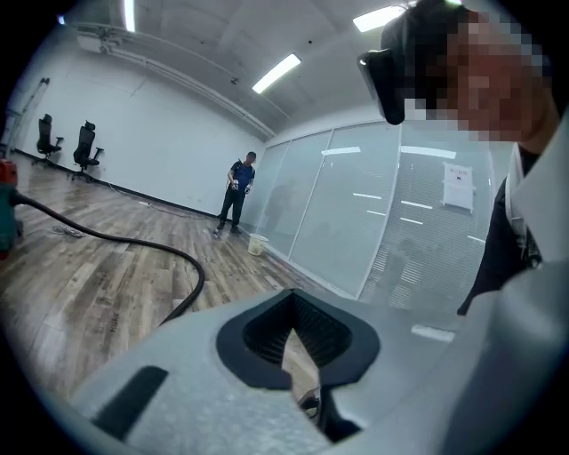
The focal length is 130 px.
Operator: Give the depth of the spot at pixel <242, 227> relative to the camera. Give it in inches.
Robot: 128.4
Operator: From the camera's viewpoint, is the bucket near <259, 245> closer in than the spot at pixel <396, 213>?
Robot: No
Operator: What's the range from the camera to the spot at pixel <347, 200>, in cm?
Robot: 157.4
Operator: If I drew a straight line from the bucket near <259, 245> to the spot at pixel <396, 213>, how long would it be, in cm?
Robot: 166.4
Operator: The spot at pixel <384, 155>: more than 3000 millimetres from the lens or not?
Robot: No
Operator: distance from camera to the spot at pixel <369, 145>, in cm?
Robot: 147.2
